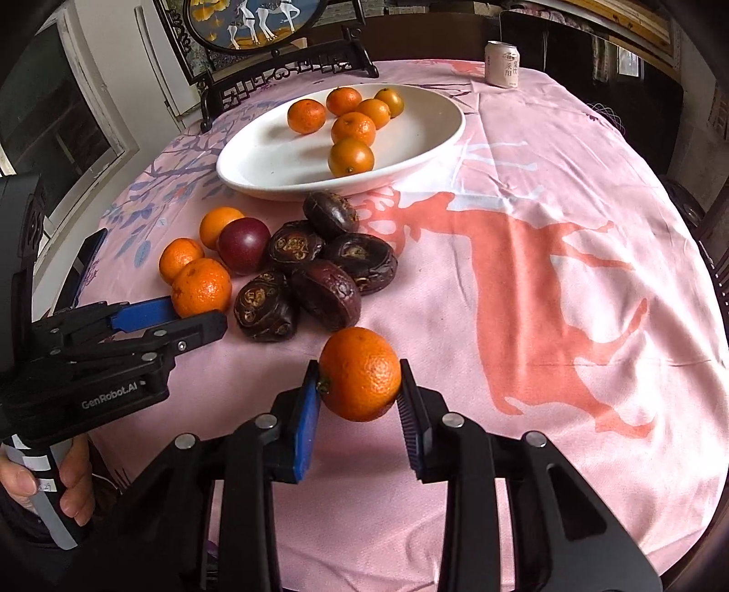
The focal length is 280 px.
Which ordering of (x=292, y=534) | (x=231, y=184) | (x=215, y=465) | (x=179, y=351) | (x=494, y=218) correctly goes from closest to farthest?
(x=215, y=465) < (x=292, y=534) < (x=179, y=351) < (x=494, y=218) < (x=231, y=184)

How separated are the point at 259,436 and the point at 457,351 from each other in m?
0.103

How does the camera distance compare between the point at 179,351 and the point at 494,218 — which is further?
the point at 494,218

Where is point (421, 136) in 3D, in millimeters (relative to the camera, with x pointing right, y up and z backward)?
(61, 162, -244)

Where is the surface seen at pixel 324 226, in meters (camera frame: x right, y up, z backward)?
(-0.022, 0.044, -0.168)

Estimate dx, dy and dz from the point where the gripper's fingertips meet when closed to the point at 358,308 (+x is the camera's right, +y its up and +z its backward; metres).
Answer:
(-0.002, 0.031, -0.007)

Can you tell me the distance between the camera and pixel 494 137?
0.237 m

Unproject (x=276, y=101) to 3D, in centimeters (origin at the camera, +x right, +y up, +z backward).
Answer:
(-16.1, 37.7, -42.6)

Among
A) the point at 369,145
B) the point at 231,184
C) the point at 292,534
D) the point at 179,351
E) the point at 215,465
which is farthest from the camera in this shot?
the point at 369,145

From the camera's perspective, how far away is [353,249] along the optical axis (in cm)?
15.8

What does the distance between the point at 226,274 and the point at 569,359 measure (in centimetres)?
21.1

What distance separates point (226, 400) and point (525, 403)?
0.520 feet

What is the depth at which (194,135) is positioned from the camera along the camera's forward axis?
18.31 inches

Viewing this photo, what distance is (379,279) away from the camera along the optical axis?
0.151 m

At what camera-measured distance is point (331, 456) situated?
11.4 centimetres

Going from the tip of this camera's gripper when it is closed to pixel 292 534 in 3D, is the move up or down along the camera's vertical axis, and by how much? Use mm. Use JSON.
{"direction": "down", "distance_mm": 70}

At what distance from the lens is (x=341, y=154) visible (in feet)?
0.621

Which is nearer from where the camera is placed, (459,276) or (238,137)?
(459,276)

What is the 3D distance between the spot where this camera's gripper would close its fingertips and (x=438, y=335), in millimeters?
45

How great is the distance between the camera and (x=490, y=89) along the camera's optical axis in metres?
0.333

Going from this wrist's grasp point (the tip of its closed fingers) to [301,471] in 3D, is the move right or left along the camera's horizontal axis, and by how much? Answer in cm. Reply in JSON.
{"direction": "left", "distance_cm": 1.7}

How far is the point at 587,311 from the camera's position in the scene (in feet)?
0.412

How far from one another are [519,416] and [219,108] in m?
0.733

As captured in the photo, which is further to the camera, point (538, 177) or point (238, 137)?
point (238, 137)

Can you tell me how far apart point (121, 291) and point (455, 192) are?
13.09 inches

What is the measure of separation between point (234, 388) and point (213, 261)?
84 millimetres

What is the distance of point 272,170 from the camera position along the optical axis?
0.829ft
